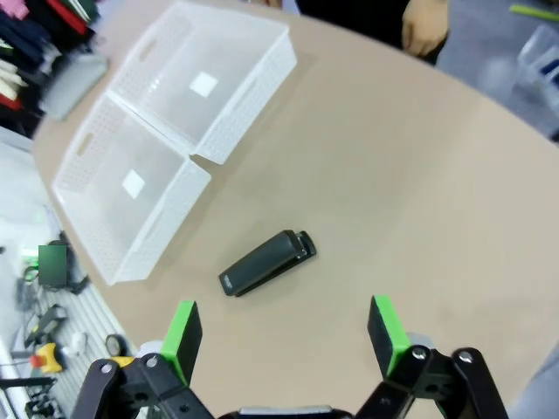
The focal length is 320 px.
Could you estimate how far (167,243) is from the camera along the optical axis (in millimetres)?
452

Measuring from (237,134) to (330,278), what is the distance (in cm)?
23.0

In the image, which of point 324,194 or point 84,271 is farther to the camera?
point 84,271

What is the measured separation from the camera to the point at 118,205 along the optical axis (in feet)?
1.70

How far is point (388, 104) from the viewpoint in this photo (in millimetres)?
379

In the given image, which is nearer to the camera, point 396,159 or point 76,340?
point 396,159

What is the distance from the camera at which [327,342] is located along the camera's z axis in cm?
35.0

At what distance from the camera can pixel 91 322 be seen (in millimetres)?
686

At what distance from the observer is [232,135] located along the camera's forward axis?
42.0cm

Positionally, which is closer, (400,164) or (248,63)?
(400,164)

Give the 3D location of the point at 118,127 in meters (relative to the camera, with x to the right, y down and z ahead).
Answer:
(-0.315, -0.174, 0.548)

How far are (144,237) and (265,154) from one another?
0.646 feet

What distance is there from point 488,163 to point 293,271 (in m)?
0.27

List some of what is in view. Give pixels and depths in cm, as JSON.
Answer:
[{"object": "stapler", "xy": [266, 263], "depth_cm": 35.1}]

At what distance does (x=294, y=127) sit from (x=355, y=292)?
0.754 ft

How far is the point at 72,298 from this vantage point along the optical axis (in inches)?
28.64

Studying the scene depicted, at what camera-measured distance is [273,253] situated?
0.35 m

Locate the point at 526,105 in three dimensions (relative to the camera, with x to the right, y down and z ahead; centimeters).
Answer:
(111.5, -50.3, 106.6)
